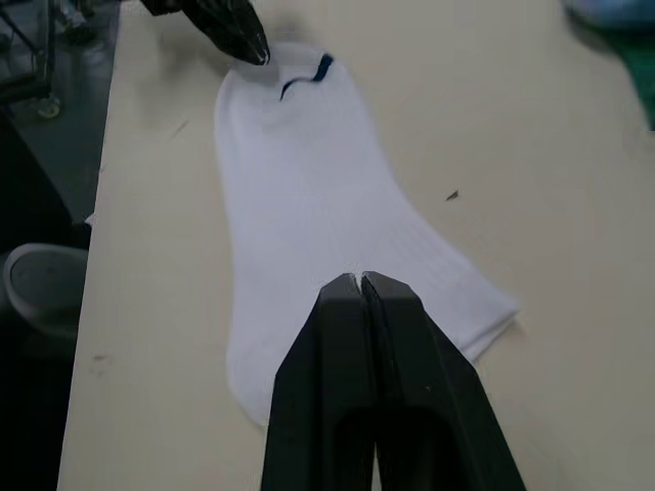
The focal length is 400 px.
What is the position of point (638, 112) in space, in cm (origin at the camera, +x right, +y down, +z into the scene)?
(16.2, -6.9, 20.7)

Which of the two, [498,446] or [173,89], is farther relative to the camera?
[173,89]

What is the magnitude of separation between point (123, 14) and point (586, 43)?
1.088ft

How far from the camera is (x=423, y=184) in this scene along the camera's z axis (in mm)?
193

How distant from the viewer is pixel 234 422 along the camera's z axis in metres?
0.14

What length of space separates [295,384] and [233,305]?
0.11m

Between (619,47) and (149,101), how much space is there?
278 millimetres

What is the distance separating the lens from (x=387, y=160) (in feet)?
0.67

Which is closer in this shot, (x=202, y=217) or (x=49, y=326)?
(x=202, y=217)

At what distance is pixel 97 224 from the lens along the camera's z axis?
0.655 ft

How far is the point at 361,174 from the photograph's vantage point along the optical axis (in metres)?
0.20

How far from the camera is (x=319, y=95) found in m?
0.23

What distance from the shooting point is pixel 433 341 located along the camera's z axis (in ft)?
0.22

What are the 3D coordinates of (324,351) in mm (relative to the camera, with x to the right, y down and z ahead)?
(0, 17, 64)

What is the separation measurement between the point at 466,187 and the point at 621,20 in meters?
0.14

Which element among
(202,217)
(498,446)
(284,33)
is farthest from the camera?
(284,33)

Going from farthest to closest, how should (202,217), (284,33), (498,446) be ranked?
(284,33) → (202,217) → (498,446)

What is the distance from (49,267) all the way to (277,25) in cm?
25.7

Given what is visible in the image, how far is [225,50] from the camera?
0.24m

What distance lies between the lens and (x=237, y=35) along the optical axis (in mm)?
224

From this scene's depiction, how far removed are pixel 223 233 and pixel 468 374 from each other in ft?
0.47

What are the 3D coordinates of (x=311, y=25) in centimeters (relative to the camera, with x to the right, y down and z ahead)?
(-1.1, -15.1, 27.3)

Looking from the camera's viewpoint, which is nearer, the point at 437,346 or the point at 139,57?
the point at 437,346
